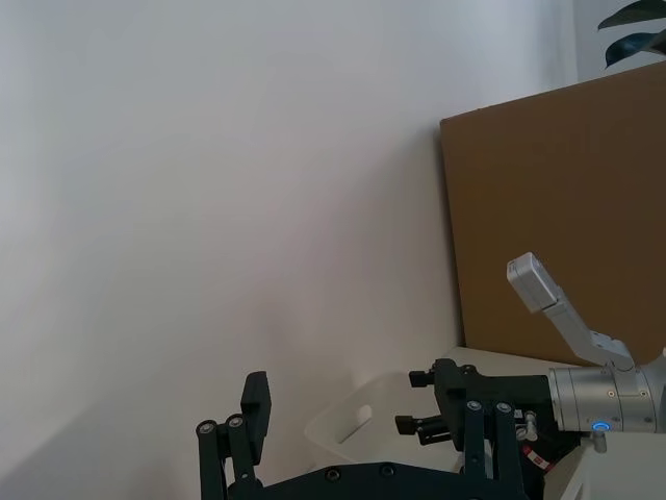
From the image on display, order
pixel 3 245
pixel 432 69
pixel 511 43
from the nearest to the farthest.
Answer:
pixel 3 245
pixel 432 69
pixel 511 43

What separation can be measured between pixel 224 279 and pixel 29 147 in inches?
9.77

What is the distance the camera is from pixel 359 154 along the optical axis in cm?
71.6

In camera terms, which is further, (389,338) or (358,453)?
(389,338)

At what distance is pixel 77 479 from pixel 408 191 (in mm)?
669

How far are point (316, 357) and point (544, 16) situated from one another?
1464 millimetres

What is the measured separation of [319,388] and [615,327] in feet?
1.752

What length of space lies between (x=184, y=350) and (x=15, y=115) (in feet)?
0.970

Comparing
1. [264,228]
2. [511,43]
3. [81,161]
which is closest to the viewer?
[81,161]

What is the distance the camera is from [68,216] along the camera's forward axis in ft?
1.332

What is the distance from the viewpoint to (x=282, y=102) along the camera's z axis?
598 mm

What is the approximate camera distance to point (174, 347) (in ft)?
1.580

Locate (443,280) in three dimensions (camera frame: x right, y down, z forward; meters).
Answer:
(0.243, 0.082, 0.915)

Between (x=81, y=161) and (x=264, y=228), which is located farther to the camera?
(x=264, y=228)

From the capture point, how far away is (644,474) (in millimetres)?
552

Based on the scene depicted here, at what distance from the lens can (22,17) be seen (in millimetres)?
381

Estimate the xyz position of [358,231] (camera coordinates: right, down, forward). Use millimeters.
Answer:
(41, -21, 714)

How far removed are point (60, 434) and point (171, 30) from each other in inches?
17.82

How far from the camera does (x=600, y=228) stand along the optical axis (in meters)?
0.708

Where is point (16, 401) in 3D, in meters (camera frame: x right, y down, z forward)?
(-0.293, 0.145, 0.373)

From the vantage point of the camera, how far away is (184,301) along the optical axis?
0.492 metres

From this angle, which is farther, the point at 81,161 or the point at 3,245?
the point at 81,161

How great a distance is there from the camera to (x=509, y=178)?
794 millimetres
